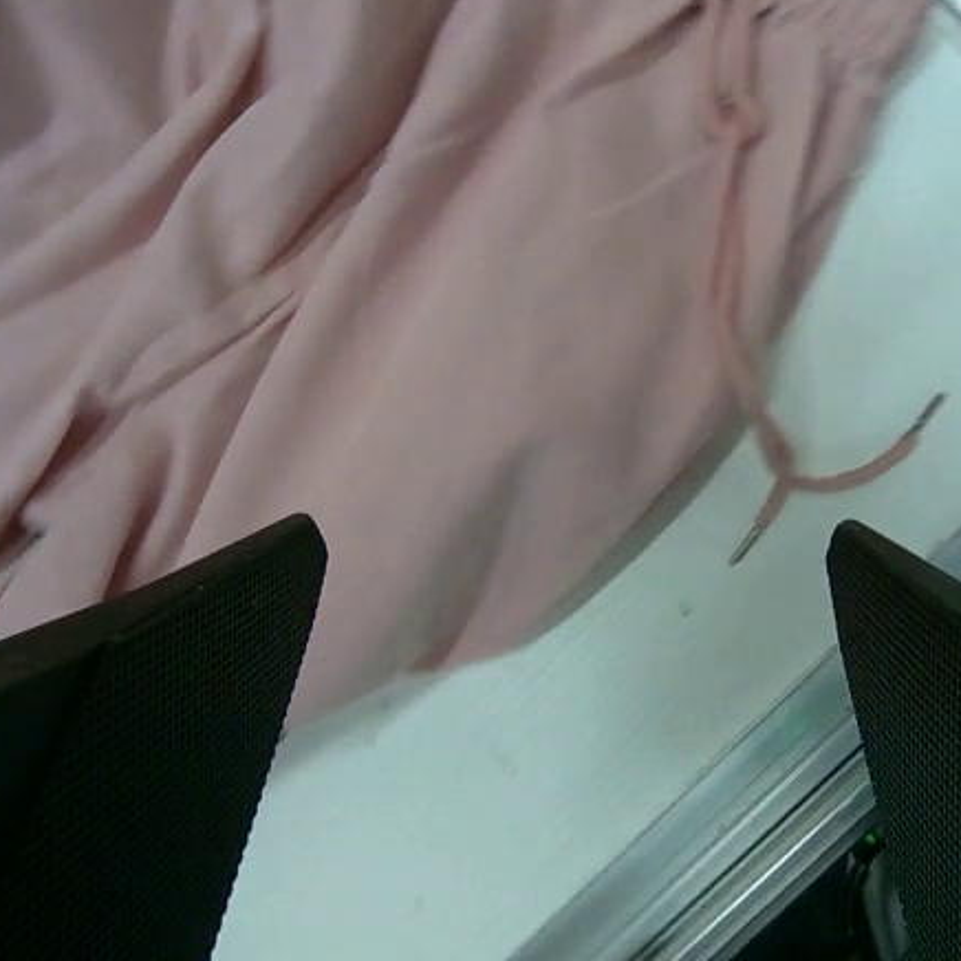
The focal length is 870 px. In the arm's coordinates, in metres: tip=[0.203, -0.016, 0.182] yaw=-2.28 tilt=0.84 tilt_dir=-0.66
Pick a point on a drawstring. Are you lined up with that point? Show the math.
Drawstring: pixel (728, 100)
Spot straight below the gripper: (616, 471)
Gap right in the image ~ 0.038 m
Gap up in the image ~ 0.130 m
Image right, in the arm's axes = (cos(yaw), sin(yaw)) = (cos(-2.28), sin(-2.28)) = (-0.651, -0.759)
Image up, in the arm's axes = (-sin(yaw), cos(yaw)) = (0.759, -0.651)
Move = gap right * image right + gap up * image up = 0.038 * (-0.651, -0.759) + 0.130 * (0.759, -0.651) = (0.074, -0.113) m
New position = tip + move = (0.203, -0.016) + (0.074, -0.113) = (0.277, -0.129) m
Length of the move = sqrt(0.074**2 + (-0.113)**2) = 0.135 m
Lined up (within 0.02 m)? 0.135 >= 0.02, so no
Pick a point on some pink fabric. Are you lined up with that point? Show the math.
Pink fabric: pixel (336, 212)
Spot straight below the gripper: (616, 471)
Gap right in the image ~ -0.097 m
Gap up in the image ~ 0.089 m
Image right, in the arm's axes = (cos(yaw), sin(yaw)) = (cos(-2.28), sin(-2.28)) = (-0.651, -0.759)
Image up, in the arm's axes = (-sin(yaw), cos(yaw)) = (0.759, -0.651)
Move = gap right * image right + gap up * image up = -0.097 * (-0.651, -0.759) + 0.089 * (0.759, -0.651) = (0.131, 0.016) m
New position = tip + move = (0.203, -0.016) + (0.131, 0.016) = (0.334, 0.000) m
Length of the move = sqrt(0.131**2 + 0.016**2) = 0.132 m
Lined up (within 0.02 m)? 0.132 >= 0.02, so no
